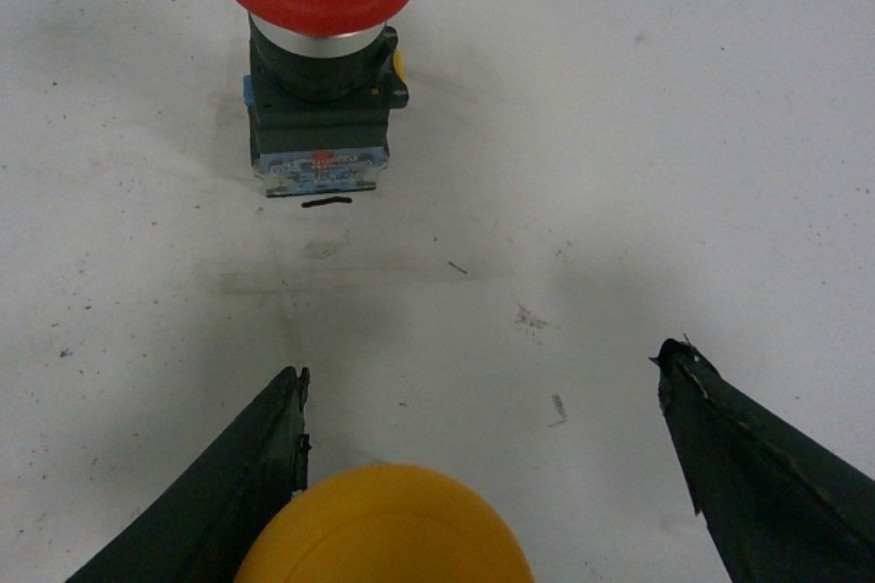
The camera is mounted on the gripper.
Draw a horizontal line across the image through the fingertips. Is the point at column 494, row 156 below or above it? above
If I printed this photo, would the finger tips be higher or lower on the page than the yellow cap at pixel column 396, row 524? higher
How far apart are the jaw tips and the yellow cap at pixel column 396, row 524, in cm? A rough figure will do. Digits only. 4
